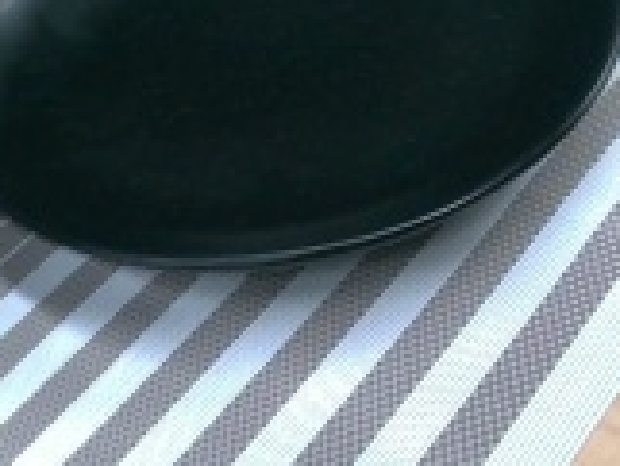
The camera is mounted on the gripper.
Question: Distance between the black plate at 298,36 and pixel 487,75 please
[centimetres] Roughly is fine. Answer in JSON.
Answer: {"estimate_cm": 7}

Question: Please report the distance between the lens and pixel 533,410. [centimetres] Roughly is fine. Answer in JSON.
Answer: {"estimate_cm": 20}

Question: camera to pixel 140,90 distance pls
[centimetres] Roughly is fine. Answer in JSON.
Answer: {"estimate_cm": 28}

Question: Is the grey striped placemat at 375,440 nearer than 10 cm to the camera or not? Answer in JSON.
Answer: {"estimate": false}

